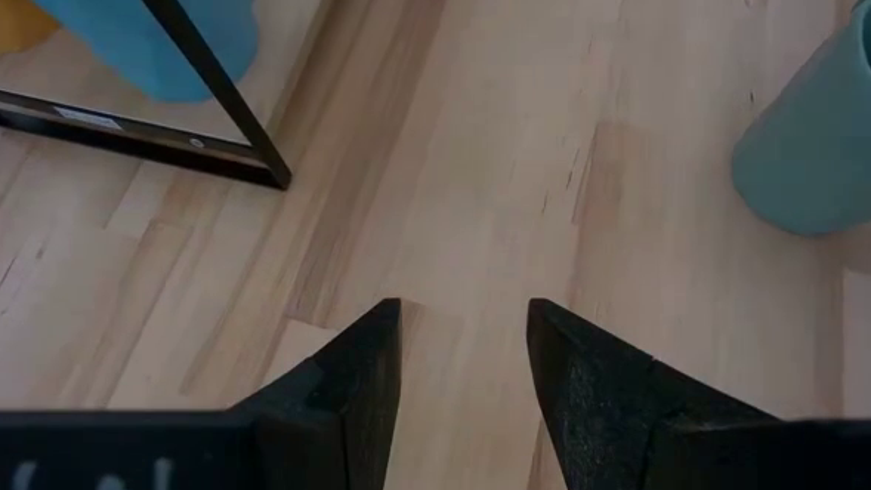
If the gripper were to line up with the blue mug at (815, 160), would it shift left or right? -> I'm going with right.
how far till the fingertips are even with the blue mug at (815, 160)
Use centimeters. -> Roughly 11.7 cm ahead of the tips.
